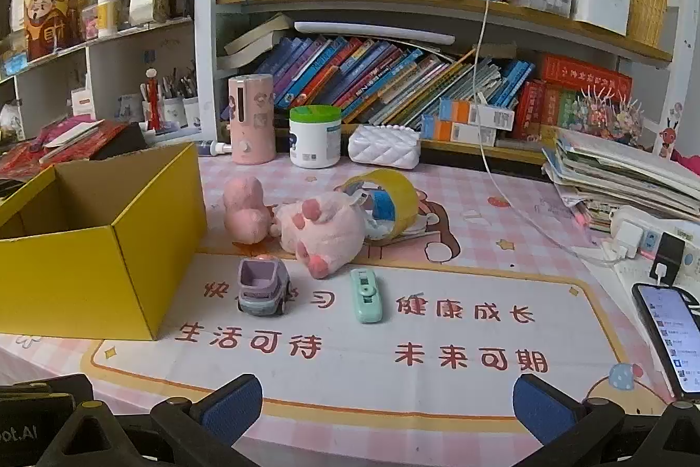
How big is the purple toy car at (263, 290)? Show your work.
Actual size: about 5.3 cm
Opposite edges: (263, 259), (263, 316)
Apparent size = 316 - 259 = 57 px
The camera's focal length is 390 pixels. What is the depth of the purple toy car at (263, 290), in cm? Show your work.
Distance from the camera = focal length * actual size / apparent size = 390 * 5.3 / 57 = 36.3 cm
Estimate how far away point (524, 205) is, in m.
0.616
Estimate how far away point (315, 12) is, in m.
0.686
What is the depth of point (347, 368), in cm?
31.7
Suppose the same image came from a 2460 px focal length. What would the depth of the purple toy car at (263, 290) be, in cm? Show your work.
Distance from the camera = focal length * actual size / apparent size = 2460 * 5.3 / 57 = 228.7 cm
